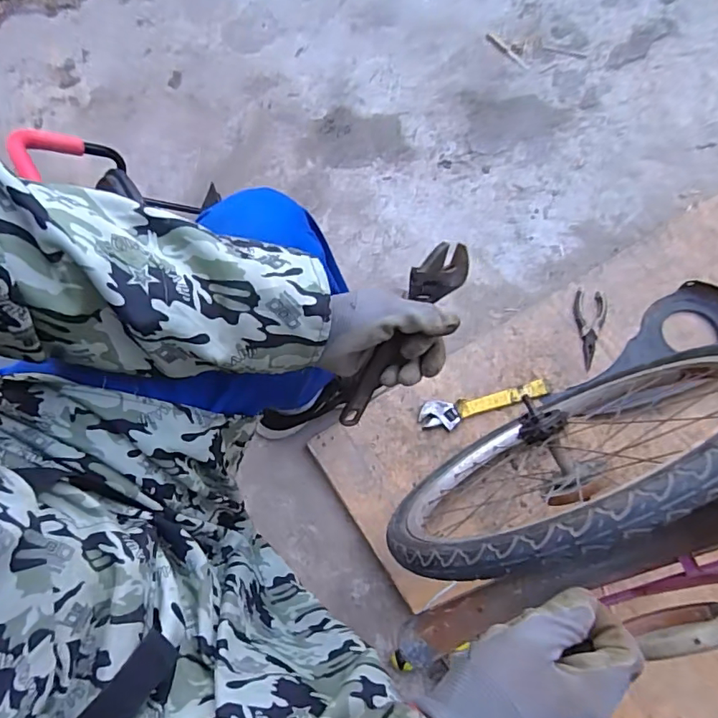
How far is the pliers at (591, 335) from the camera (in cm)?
91.7
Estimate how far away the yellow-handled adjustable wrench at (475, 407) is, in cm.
88.7
